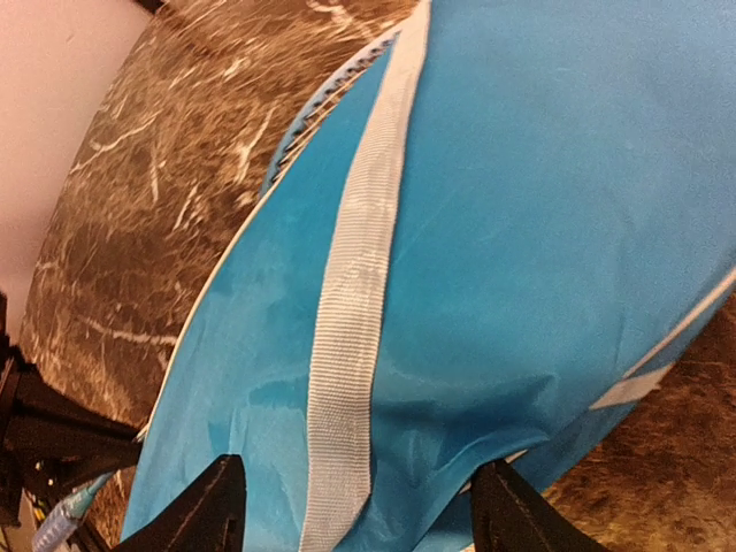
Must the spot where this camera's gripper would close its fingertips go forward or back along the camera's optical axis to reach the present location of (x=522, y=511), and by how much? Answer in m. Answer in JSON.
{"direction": "back", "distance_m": 0.028}

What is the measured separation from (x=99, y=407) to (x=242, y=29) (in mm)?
397

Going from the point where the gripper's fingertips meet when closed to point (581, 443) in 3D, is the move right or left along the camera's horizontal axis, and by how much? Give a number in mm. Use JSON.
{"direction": "right", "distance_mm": 85}

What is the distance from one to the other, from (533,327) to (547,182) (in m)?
0.06

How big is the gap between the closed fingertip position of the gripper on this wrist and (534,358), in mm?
79

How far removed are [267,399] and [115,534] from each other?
0.24 m

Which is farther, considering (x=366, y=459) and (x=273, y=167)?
(x=273, y=167)

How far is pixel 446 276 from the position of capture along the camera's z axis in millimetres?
159

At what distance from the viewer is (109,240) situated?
352mm

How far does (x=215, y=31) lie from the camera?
1.228ft

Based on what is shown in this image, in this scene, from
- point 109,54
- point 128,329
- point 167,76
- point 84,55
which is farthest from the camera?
point 109,54

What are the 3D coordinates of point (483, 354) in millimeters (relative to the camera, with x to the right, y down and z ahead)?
(48, 29, 142)

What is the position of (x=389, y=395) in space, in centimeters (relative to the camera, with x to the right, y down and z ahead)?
(1.3, 4.8, 15.5)

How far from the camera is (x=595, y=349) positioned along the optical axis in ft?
0.41

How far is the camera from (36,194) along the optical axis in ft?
1.64

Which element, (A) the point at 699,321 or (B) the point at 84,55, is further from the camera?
(B) the point at 84,55

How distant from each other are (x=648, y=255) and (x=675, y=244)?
0.01m

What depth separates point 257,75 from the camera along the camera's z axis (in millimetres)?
298

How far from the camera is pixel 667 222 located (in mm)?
123

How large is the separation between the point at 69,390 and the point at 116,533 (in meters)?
0.17

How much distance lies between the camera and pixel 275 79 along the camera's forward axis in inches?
11.11

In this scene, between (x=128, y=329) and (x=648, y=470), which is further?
(x=128, y=329)

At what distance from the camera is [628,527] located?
0.11 meters

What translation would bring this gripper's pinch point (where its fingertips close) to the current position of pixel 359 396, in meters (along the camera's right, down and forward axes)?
(0.000, -0.002, 0.066)

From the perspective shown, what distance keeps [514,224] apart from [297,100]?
0.18m

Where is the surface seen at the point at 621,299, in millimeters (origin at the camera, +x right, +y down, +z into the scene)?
(100, 9, 126)

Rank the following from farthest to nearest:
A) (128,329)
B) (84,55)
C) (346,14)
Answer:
(84,55) → (128,329) → (346,14)
